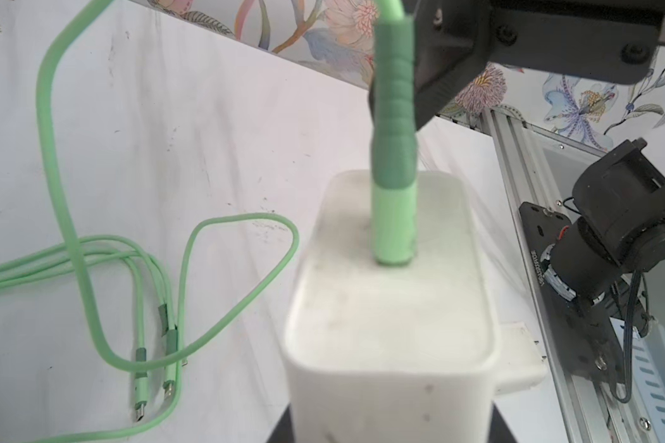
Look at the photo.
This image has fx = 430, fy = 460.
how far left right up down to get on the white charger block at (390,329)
1 millimetre left / 43 millimetres up
